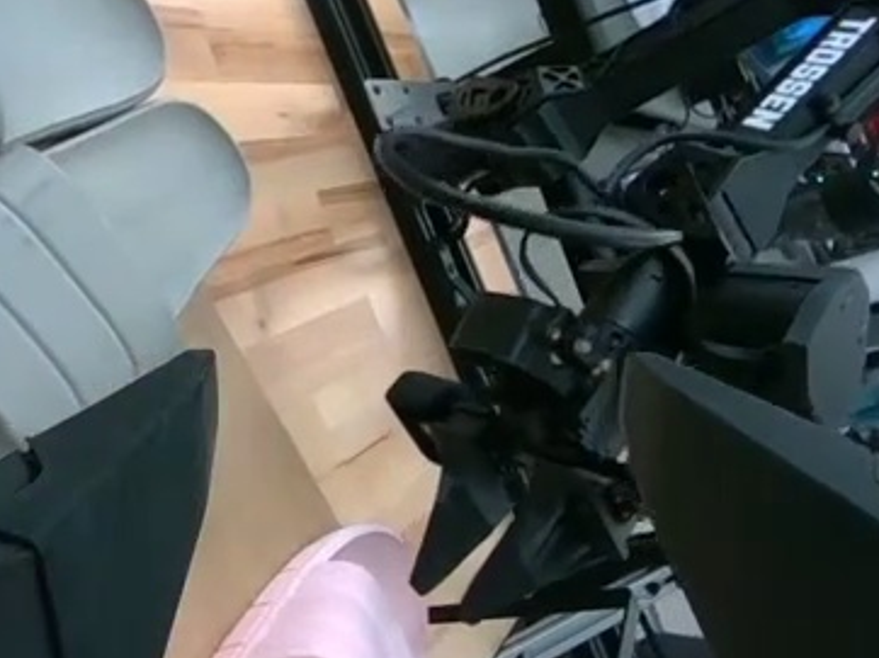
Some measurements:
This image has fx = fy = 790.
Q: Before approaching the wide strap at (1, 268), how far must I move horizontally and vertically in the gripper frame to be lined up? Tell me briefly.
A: Move the gripper 12.2 cm left and 3.6 cm down.
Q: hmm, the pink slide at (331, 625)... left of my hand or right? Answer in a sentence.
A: The side of the gripper that the pink slide at (331, 625) is on is the left.
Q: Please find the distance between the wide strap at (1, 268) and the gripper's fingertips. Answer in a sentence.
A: The straight-line distance between the gripper tips and the wide strap at (1, 268) is 18.6 cm.
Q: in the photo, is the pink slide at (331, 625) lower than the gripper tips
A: Yes.
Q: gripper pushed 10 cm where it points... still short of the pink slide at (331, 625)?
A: Yes.
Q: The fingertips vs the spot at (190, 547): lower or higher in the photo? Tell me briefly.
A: In the photo, the fingertips appear higher than the spot at (190, 547).
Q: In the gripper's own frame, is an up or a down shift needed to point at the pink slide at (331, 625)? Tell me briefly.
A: It's down.
